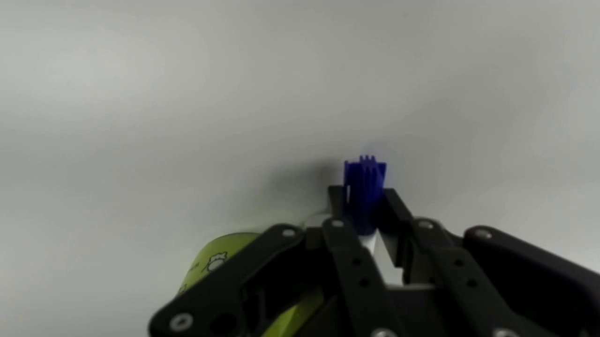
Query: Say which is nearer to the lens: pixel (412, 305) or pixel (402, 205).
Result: pixel (412, 305)
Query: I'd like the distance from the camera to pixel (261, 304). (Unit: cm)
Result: 10.4
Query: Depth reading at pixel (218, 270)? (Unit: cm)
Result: 10.1
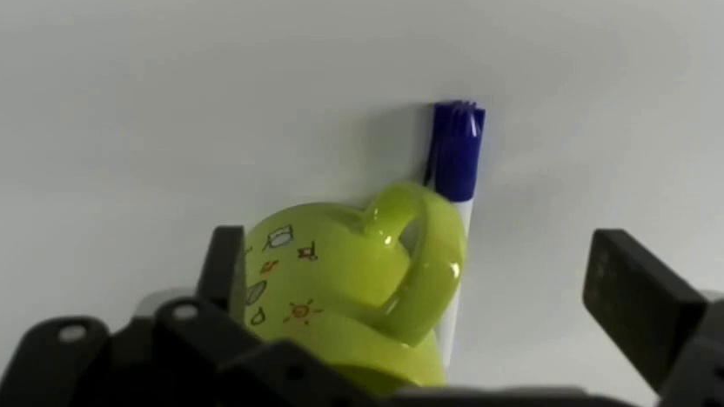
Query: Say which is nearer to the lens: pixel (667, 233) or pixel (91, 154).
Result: pixel (91, 154)
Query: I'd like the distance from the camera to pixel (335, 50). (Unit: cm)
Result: 24.0
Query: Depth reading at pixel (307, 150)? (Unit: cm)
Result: 26.1
